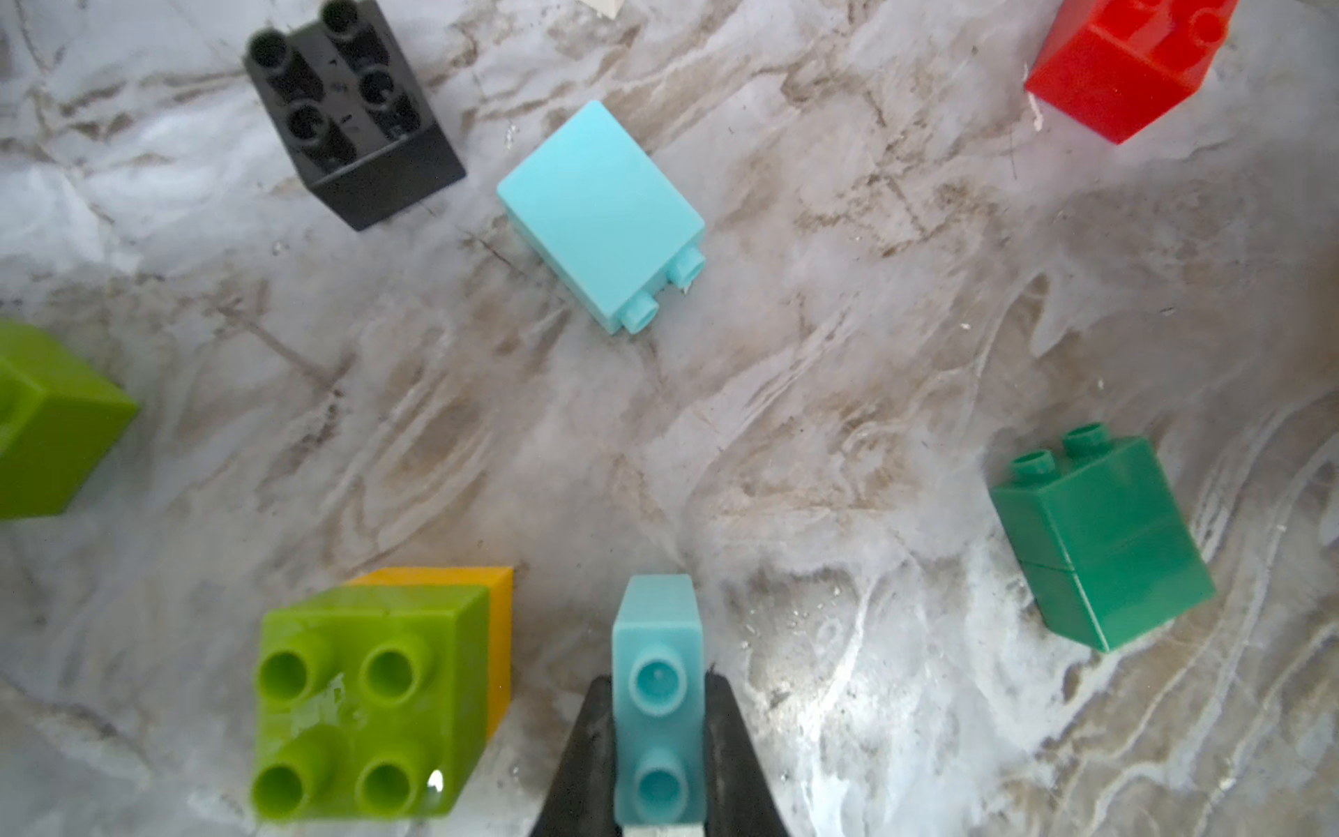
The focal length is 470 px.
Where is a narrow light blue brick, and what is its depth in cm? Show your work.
Pixel: (597, 210)
Edge pixels: (554, 270), (663, 174)
Size in pixels = √((663 − 554)² + (270 − 174)²) = 145 px
True size ≈ 3.3 cm
Distance = focal length × true size ÷ size in pixels = 470 × 3.3 ÷ 145 = 10.7 cm
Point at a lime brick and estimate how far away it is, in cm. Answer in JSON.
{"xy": [374, 658], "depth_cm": 7.4}
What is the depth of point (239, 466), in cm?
11.5
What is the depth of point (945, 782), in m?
0.12
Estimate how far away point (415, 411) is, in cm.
11.8
